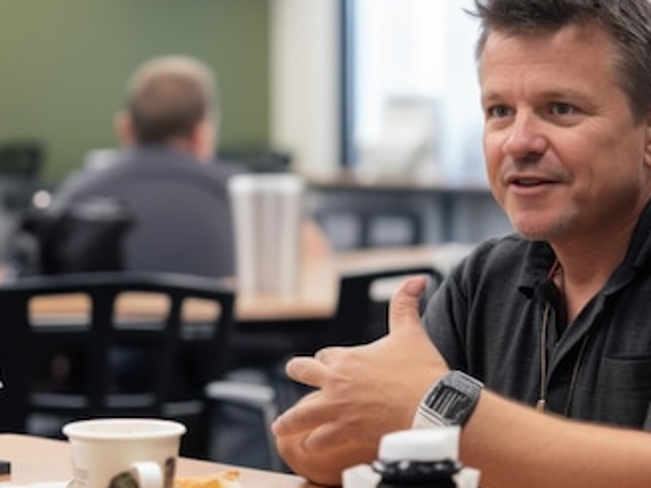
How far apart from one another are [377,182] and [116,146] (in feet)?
5.37

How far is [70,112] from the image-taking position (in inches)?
385

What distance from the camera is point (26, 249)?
192 inches

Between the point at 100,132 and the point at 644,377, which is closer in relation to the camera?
the point at 644,377

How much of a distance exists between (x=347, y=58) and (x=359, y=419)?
8269 millimetres

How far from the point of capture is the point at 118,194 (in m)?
5.17

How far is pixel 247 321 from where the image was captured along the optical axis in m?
4.56

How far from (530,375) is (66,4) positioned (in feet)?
24.9

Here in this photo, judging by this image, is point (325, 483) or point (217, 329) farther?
point (217, 329)

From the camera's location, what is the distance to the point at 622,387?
2.27 meters

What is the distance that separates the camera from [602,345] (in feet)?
7.58

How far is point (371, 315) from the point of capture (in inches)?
161

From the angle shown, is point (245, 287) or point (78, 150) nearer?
point (245, 287)

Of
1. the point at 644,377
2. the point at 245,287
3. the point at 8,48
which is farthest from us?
the point at 8,48

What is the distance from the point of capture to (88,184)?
5125mm

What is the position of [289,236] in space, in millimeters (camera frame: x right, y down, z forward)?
(-92, -21, 4782)

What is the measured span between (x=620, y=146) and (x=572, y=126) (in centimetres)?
6

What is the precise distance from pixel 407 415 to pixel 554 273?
1.58 feet

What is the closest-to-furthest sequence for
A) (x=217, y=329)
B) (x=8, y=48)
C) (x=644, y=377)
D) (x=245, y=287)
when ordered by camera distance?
(x=644, y=377) < (x=217, y=329) < (x=245, y=287) < (x=8, y=48)

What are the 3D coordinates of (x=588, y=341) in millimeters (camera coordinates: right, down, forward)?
(327, 121, 2329)

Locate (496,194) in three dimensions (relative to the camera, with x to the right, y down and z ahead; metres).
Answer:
(0.22, -0.06, 2.43)

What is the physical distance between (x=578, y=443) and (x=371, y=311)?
214 centimetres

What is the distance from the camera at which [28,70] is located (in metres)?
9.62
